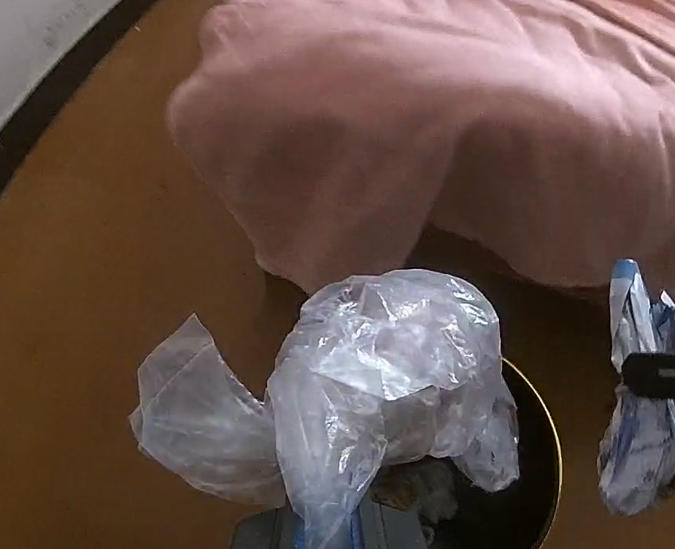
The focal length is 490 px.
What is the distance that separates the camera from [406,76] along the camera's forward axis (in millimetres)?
320

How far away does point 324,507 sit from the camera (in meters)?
0.09

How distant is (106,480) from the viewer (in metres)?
0.54

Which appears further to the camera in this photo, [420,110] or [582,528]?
[582,528]

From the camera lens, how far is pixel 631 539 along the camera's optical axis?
547mm

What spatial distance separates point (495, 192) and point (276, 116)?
6.97 inches

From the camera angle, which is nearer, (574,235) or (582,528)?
(574,235)

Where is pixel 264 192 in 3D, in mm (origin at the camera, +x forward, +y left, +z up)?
(398, 60, 69)

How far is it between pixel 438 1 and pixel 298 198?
25.6 cm

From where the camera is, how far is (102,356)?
0.63 meters

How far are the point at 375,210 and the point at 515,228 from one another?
12.9 centimetres

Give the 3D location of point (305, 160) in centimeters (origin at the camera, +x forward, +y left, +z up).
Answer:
(36.1, 2.3, 8.6)

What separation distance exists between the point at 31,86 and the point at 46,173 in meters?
0.21

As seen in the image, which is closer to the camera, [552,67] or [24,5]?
[552,67]

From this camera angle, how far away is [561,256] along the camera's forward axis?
419 mm

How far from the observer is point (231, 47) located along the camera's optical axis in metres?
0.35

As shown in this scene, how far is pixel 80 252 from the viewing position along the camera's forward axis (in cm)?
71.5
